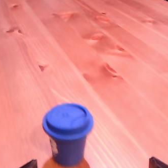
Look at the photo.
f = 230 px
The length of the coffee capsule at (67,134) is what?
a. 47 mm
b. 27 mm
a
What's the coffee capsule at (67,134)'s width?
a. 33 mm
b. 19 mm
a
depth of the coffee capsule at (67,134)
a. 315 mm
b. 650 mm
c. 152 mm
c
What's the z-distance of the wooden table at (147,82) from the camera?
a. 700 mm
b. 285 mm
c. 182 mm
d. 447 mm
b
